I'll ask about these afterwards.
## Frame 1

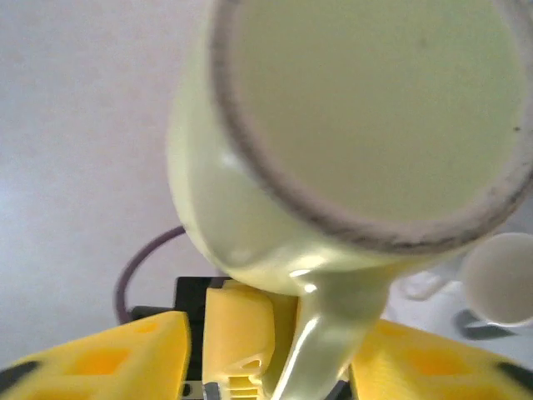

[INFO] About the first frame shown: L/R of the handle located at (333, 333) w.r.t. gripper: Right
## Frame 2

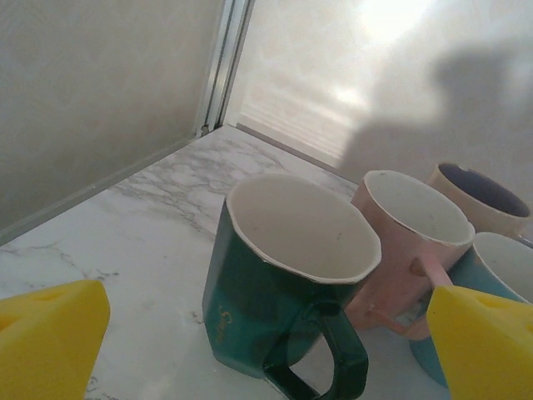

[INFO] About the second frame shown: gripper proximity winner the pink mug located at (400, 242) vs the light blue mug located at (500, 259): The pink mug
